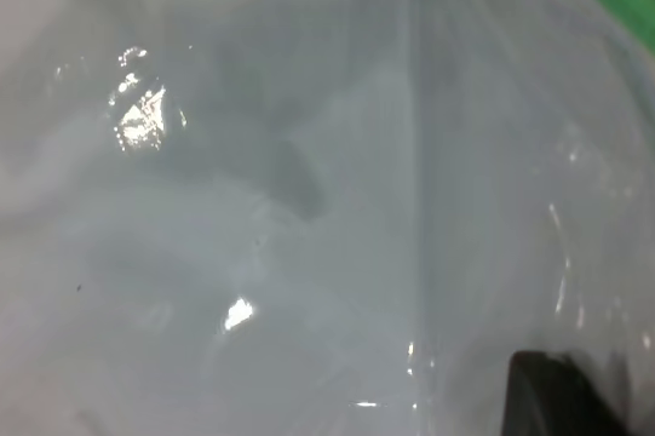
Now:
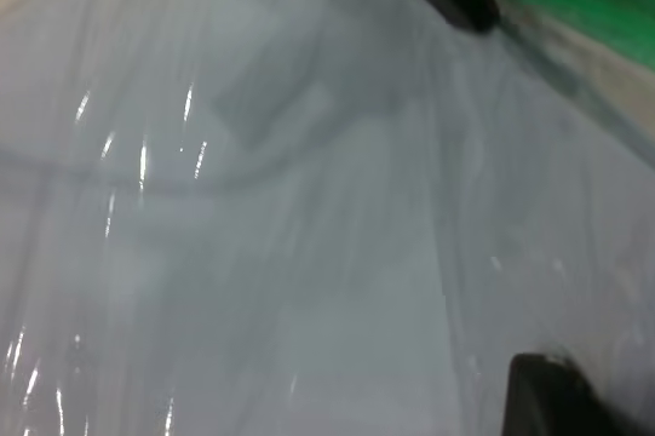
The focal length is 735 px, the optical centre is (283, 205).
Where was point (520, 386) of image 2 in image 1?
on the gripper
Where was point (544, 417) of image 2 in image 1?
on the gripper
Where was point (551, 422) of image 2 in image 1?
on the gripper
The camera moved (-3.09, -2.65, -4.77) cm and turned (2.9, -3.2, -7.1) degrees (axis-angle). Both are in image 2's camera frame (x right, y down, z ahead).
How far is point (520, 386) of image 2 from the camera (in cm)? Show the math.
Same point in image 1: it moves with the camera, so can't triangulate
Estimated depth ~ 11.5 cm
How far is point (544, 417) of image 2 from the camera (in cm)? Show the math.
Same point in image 1: it moves with the camera, so can't triangulate
Estimated depth ~ 10.2 cm
